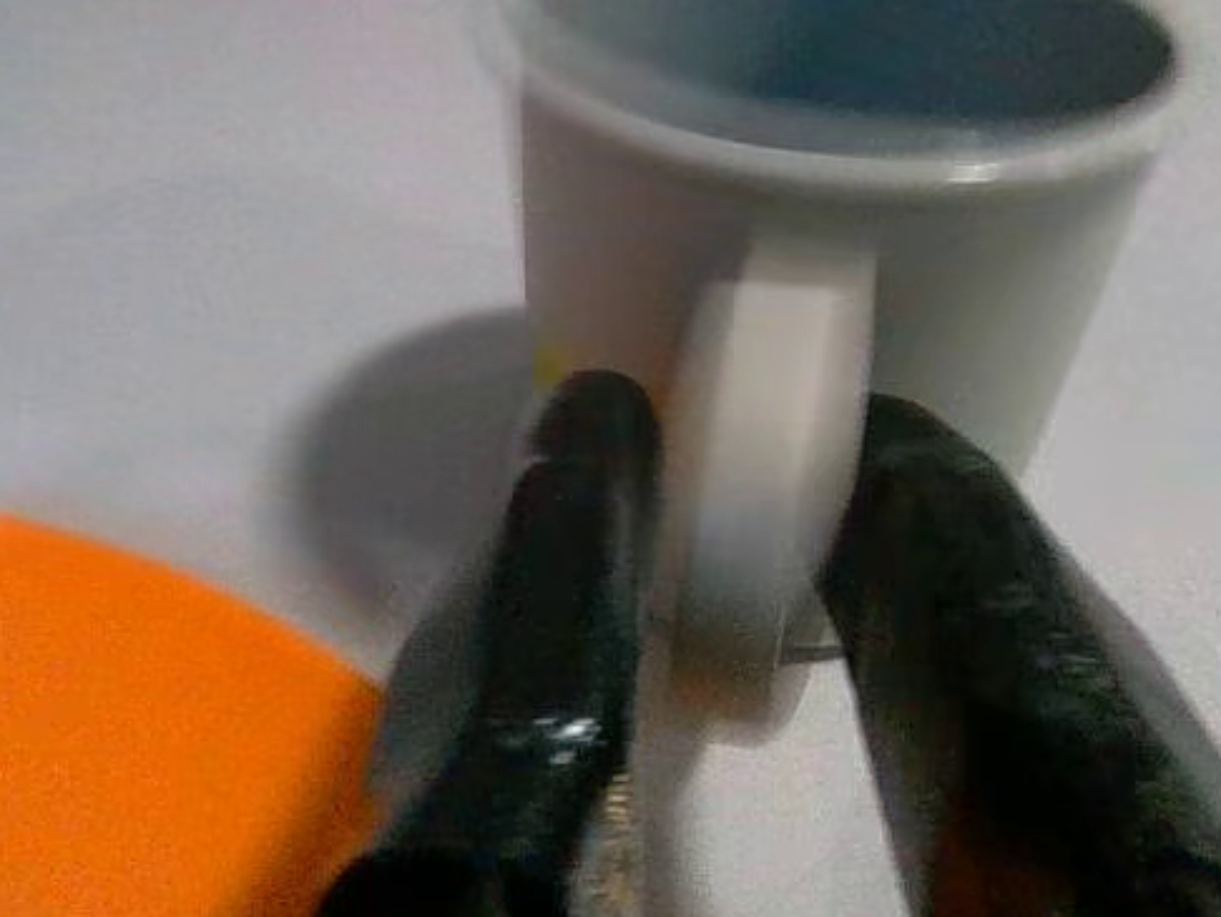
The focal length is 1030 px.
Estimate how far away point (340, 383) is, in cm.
18.4
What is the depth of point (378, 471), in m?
0.168
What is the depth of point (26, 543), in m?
0.141
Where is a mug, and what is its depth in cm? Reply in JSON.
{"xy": [762, 76], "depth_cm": 15.5}
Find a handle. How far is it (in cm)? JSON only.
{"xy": [767, 405], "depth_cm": 8.0}
